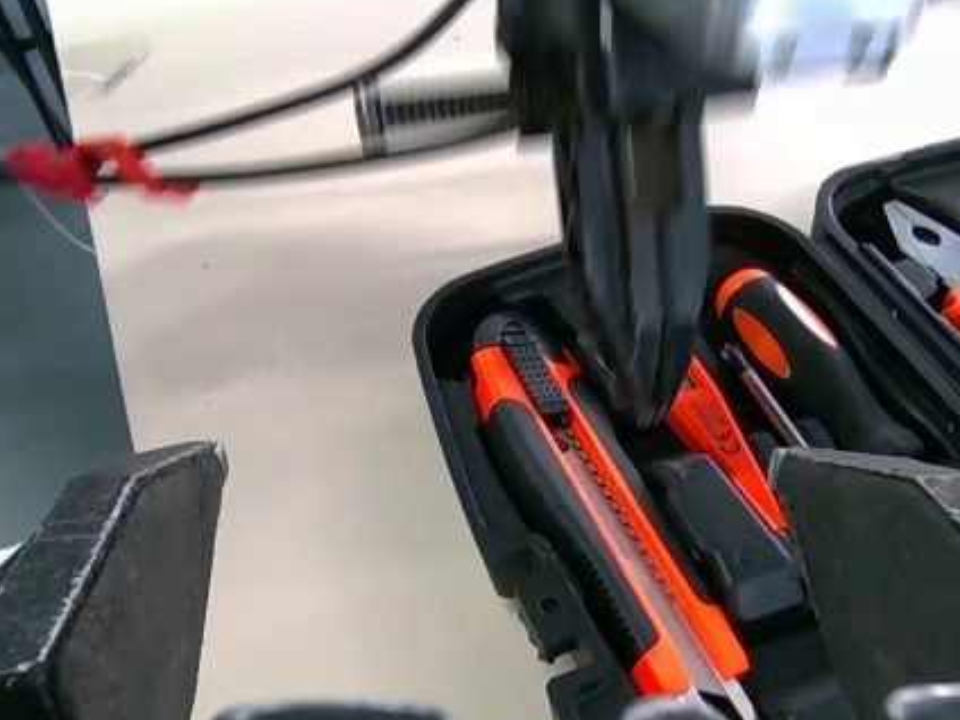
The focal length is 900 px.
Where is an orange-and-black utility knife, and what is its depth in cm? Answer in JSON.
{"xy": [567, 472], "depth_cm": 25.0}
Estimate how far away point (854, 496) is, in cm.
8.5
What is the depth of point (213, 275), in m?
0.340
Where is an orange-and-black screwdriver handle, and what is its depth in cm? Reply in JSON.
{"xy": [782, 336], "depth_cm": 26.8}
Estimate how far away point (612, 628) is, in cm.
22.3
